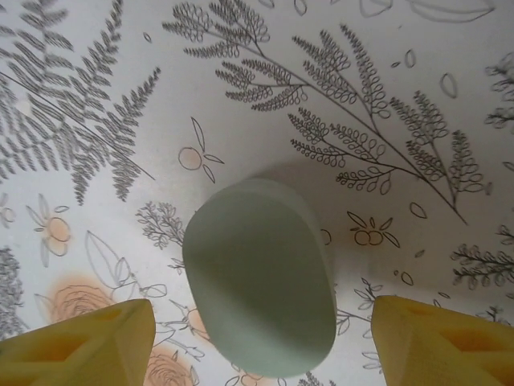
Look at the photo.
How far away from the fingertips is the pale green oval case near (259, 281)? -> 1.5 centimeters.
